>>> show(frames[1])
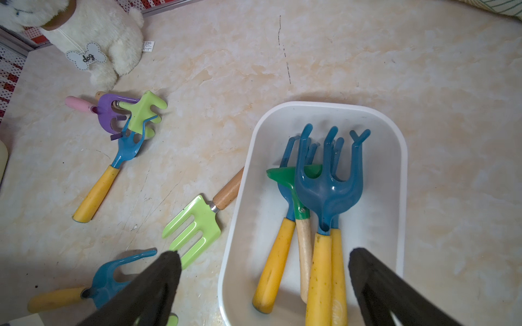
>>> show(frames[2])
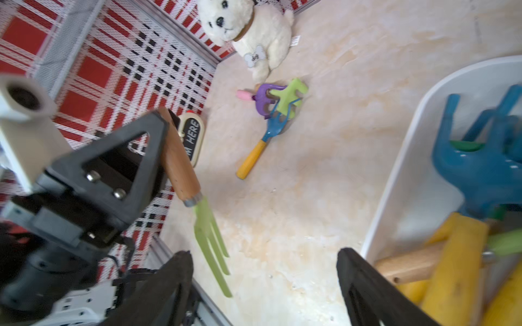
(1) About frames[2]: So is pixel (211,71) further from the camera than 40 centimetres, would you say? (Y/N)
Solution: Y
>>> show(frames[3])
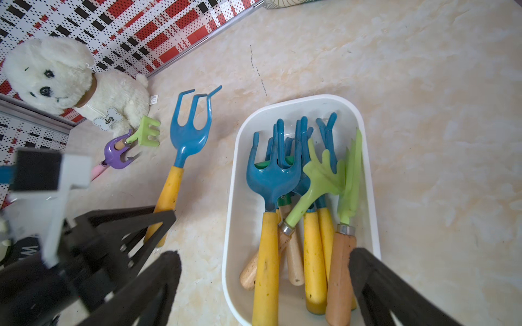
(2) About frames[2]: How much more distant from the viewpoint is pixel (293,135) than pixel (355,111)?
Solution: Depth difference is 7.6 centimetres.
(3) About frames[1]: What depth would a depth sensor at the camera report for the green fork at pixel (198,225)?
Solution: The depth is 27.7 centimetres.
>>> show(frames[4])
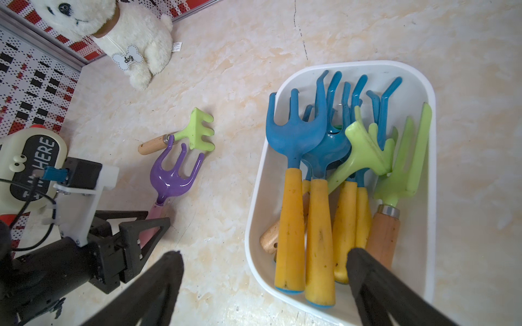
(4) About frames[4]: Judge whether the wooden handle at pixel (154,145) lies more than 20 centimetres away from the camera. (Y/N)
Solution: Y
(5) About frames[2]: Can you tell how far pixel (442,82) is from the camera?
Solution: 18.3 centimetres, roughly.
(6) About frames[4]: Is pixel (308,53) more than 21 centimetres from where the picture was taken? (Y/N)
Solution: Y
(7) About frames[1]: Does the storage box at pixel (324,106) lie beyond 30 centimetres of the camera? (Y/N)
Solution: N
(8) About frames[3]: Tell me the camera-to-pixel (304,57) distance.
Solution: Maybe 34.6 centimetres.
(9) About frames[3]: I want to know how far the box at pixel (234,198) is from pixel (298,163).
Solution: About 9.5 centimetres apart.
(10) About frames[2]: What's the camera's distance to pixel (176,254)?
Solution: 9.2 centimetres from the camera.
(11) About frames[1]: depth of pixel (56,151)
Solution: The camera is 40.5 centimetres from pixel (56,151).
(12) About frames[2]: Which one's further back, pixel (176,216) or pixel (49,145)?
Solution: Pixel (176,216) is the more distant one.
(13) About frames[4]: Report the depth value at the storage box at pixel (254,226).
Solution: Close to 21.0 centimetres.
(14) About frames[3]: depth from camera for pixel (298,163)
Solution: Roughly 22.6 centimetres from the viewpoint.
